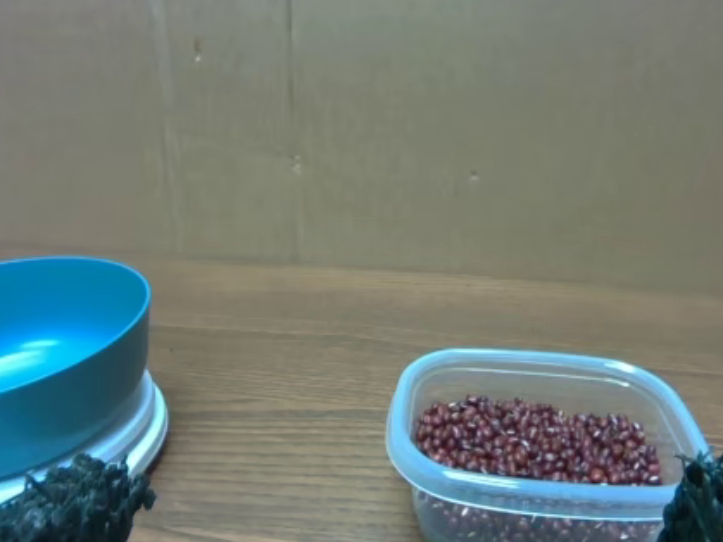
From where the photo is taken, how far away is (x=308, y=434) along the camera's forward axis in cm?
38.5

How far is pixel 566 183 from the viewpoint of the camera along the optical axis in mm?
569

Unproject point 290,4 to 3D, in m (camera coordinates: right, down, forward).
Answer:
(-0.067, -0.258, 0.553)

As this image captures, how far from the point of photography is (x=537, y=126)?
1.814 feet

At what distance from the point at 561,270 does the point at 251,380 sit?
1.175 feet

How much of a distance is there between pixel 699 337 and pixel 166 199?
1.890ft

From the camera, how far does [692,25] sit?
49.3 centimetres

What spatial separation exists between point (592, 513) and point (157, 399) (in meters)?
0.279

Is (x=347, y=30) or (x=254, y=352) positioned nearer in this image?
(x=254, y=352)

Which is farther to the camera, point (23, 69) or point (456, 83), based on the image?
point (23, 69)

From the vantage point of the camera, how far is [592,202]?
571 mm

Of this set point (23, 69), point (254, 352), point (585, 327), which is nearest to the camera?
point (254, 352)

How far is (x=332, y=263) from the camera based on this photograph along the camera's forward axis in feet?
2.135

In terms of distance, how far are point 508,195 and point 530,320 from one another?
0.139m

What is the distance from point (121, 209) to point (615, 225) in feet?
1.819

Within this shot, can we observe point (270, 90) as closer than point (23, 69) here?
Yes

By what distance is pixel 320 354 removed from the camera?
47.8cm

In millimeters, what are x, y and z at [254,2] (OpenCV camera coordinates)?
(-103, -261, 558)

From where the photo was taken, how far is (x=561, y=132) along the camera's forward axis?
55.1 centimetres

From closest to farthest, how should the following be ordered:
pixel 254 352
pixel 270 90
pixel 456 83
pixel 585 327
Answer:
pixel 254 352
pixel 585 327
pixel 456 83
pixel 270 90

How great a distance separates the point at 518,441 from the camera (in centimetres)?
30.2

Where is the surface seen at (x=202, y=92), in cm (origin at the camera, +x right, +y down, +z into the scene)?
(-16.4, -18.6, 60.2)

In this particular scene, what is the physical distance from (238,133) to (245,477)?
38.4 centimetres
